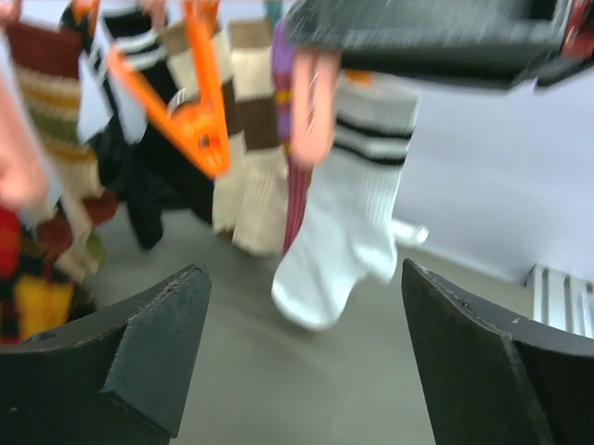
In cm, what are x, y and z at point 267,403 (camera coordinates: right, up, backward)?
(-3.6, -19.3, -38.4)

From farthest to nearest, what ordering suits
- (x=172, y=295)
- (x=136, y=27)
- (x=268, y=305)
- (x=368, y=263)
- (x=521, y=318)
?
1. (x=268, y=305)
2. (x=136, y=27)
3. (x=368, y=263)
4. (x=172, y=295)
5. (x=521, y=318)

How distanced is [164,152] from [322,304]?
0.277 metres

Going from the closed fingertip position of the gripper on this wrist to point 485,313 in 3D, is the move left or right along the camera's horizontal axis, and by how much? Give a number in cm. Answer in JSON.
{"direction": "right", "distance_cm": 4.5}

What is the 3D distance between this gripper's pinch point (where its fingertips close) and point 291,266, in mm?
222

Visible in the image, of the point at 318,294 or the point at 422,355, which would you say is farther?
the point at 318,294

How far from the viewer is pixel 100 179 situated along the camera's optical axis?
41.7 centimetres

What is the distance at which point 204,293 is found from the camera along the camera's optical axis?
0.469ft

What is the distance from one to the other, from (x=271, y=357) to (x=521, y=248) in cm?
41.4

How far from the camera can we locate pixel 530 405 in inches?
2.49

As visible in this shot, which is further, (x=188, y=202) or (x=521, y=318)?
(x=188, y=202)

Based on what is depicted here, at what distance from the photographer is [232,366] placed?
0.414m

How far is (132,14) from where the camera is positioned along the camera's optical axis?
0.357 metres

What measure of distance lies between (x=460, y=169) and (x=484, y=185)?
1.68 inches

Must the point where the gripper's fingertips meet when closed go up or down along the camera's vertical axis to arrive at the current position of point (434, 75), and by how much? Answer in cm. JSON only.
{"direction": "up", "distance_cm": 7.6}

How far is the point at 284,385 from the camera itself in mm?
401

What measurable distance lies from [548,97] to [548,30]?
1.377ft

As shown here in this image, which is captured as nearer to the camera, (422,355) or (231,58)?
(422,355)

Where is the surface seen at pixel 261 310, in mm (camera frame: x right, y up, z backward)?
(-53, -114, -477)

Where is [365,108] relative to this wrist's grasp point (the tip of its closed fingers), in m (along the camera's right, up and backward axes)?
(0.037, 0.088, -0.068)

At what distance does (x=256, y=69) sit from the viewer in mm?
363

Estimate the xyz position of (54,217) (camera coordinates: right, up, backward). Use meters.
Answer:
(-0.250, 0.006, -0.362)

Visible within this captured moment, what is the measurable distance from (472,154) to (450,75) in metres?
0.424

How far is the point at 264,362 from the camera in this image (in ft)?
1.379

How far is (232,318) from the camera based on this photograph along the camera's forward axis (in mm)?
464

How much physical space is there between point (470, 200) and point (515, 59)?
490 millimetres

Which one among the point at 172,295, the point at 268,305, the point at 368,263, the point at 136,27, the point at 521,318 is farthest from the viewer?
the point at 268,305
